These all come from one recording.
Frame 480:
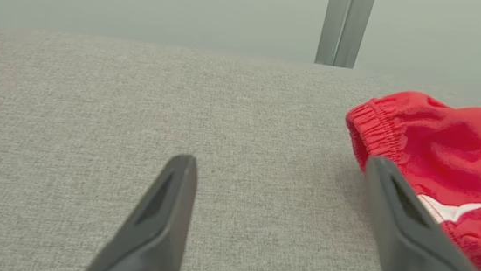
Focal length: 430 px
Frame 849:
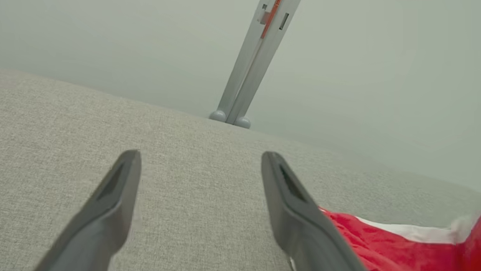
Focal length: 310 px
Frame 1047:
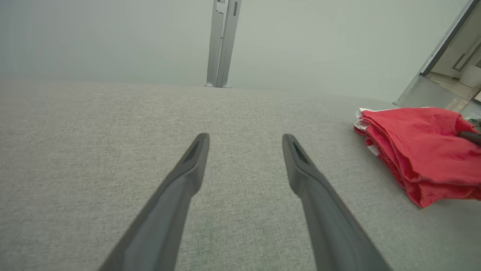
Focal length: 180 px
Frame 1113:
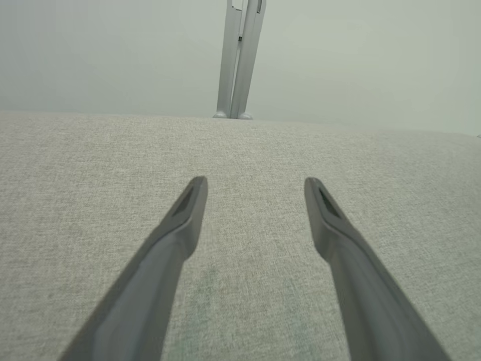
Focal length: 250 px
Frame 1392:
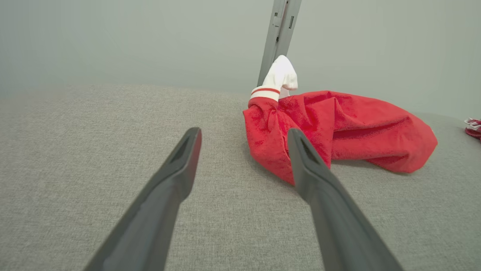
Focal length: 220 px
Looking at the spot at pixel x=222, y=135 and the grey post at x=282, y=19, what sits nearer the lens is the spot at pixel x=222, y=135.
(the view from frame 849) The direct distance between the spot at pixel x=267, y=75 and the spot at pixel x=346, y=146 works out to thirty-two centimetres.
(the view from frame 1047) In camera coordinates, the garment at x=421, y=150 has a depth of twenty-three centimetres.
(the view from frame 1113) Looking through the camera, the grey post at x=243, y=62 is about fifty-five centimetres away.
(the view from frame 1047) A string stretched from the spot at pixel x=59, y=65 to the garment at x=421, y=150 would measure eighty-five centimetres.
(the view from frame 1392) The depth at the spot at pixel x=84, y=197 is twenty centimetres.
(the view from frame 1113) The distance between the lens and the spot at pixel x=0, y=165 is nineteen centimetres.
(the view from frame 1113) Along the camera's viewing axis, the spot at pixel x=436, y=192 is twenty-five centimetres out.
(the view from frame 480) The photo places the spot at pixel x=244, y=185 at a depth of twenty-six centimetres.
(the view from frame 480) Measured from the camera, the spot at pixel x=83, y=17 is seventy-four centimetres away.
